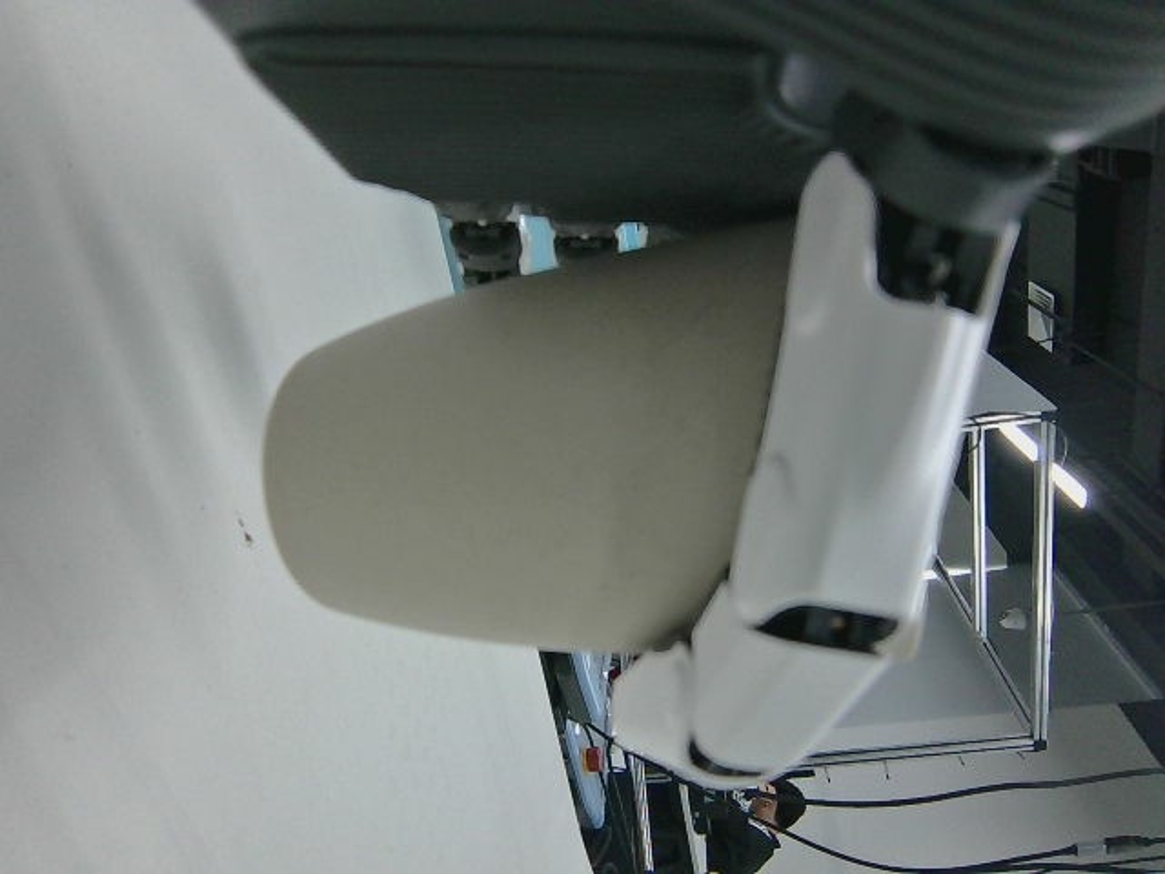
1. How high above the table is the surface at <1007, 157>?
7.3 inches
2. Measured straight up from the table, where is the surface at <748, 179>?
6.6 inches
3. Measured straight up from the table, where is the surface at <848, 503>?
6.8 inches
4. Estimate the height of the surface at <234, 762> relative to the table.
0.0 inches
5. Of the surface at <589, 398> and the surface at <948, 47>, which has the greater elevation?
the surface at <948, 47>
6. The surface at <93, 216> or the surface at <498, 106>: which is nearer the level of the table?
the surface at <93, 216>
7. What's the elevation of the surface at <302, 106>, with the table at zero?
4.9 inches
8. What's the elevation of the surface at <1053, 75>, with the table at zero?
7.4 inches
